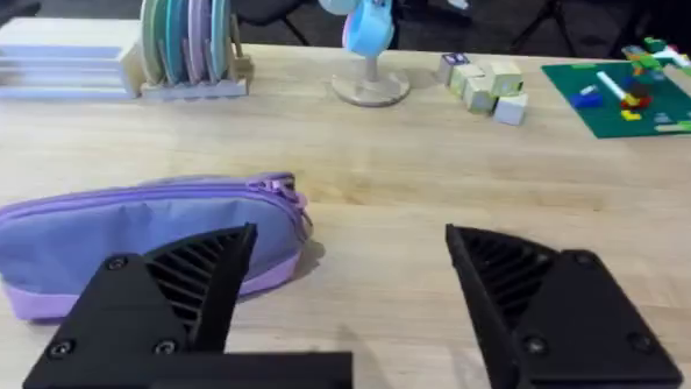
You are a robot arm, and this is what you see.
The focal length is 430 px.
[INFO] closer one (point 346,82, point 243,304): point 243,304
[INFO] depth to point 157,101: 52.4 centimeters
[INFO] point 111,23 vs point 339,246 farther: point 111,23
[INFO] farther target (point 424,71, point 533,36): point 533,36
